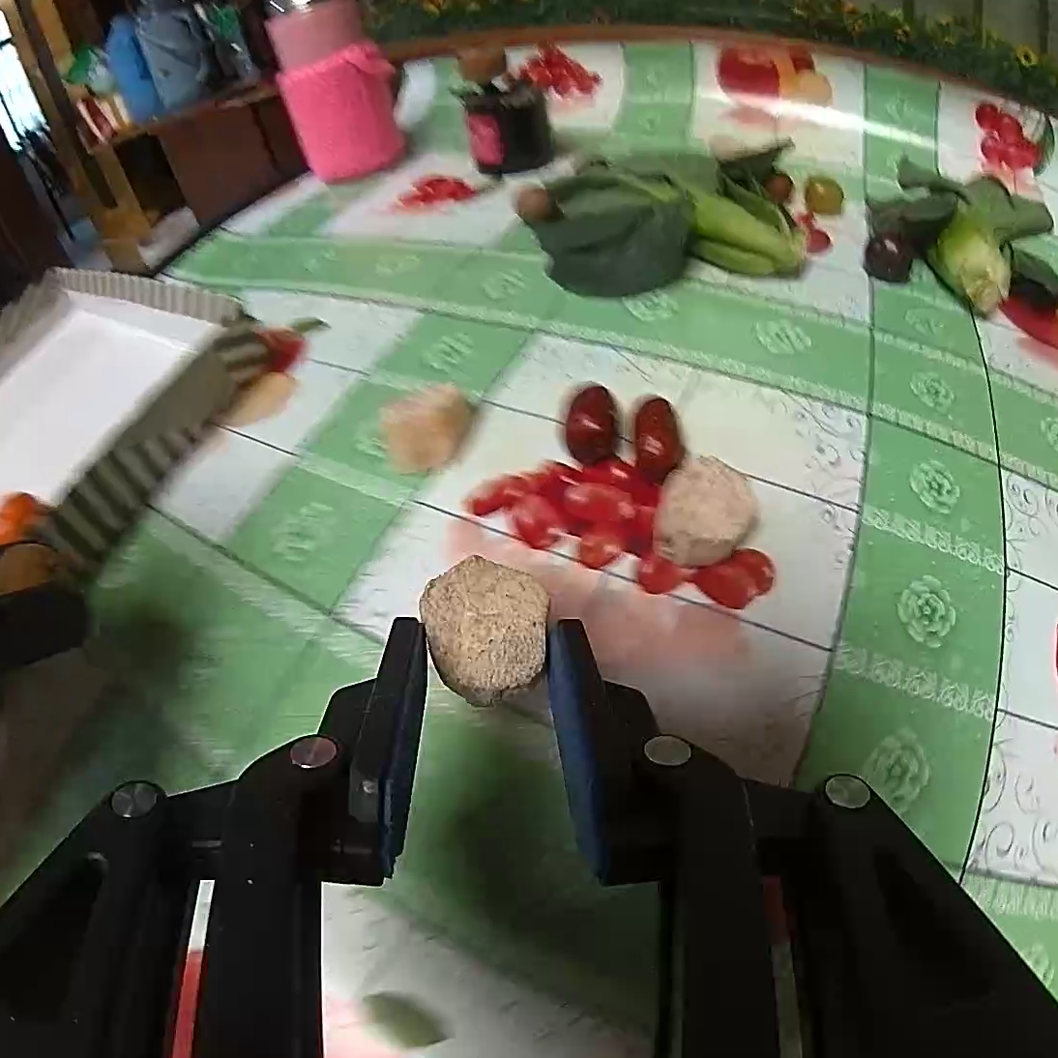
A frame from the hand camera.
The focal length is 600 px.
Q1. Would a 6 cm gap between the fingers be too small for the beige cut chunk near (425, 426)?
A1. No.

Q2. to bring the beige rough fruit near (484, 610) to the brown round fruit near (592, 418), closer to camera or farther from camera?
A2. Farther.

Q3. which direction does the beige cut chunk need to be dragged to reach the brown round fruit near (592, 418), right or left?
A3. Right.

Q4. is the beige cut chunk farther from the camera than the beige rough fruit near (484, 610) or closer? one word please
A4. Farther.

